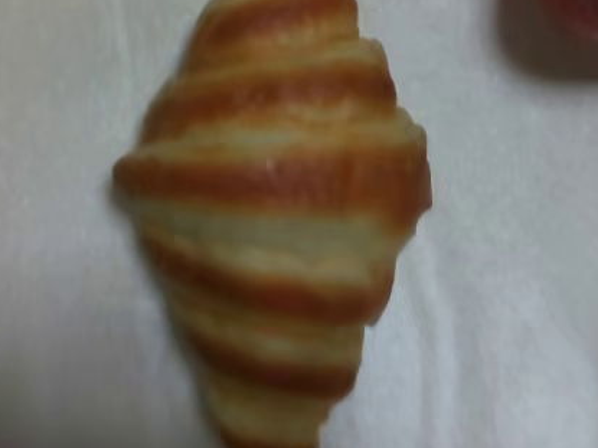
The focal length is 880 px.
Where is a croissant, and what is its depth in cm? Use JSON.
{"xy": [274, 177], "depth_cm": 21.0}
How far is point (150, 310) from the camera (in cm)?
26.2
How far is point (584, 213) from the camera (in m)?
0.273
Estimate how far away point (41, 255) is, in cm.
25.7
